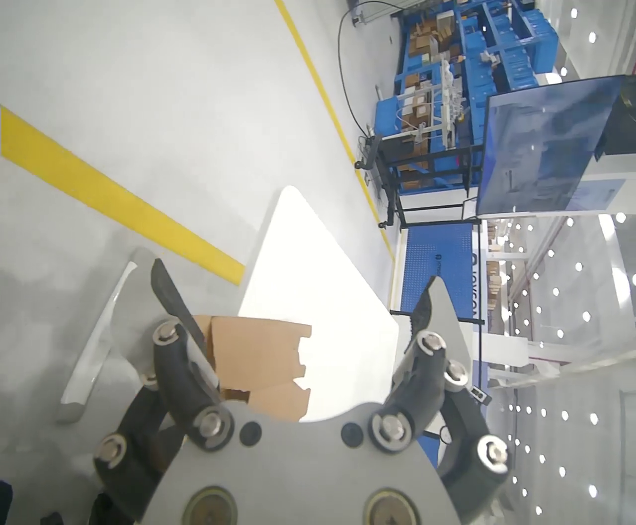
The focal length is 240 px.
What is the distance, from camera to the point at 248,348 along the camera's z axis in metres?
0.267

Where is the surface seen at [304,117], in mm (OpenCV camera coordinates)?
(4, -963, 1513)

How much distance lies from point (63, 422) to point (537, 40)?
4.196 meters

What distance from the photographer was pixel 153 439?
68 mm

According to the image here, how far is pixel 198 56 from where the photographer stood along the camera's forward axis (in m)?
0.871

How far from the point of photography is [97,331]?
1.983 ft

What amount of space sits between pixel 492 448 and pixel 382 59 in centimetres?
420.1

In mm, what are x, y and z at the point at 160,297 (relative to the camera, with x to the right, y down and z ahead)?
(-55, 12, 90)

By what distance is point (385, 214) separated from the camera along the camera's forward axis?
3.204m

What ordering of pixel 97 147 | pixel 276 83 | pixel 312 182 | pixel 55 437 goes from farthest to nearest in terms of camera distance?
pixel 312 182, pixel 276 83, pixel 97 147, pixel 55 437

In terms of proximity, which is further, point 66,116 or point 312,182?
point 312,182

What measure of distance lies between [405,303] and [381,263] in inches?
34.43

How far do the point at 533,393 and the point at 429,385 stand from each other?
722.7 centimetres

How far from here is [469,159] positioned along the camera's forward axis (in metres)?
2.147

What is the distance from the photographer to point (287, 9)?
1.333 m

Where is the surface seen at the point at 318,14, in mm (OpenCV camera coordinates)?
(111, -1872, 1643)

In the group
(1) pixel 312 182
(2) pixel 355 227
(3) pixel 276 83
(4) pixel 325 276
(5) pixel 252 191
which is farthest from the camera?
(2) pixel 355 227

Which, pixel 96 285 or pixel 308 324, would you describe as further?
pixel 96 285

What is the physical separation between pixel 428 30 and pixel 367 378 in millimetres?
5121

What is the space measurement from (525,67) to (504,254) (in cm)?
366.1

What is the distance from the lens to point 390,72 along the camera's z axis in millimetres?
3373

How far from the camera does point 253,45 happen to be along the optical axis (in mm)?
1110

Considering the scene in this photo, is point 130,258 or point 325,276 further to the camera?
point 130,258
